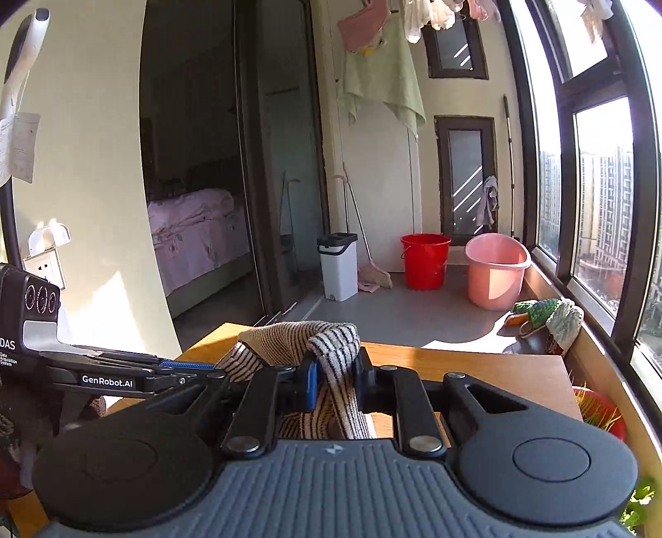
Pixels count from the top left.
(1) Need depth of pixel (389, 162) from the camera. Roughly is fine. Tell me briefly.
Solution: About 2.1 m.
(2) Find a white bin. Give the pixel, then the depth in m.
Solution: (339, 265), 1.8 m
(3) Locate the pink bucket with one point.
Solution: (497, 269)
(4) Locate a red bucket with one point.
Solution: (426, 261)
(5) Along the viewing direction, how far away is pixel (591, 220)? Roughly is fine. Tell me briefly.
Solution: 1.0 m from the camera.
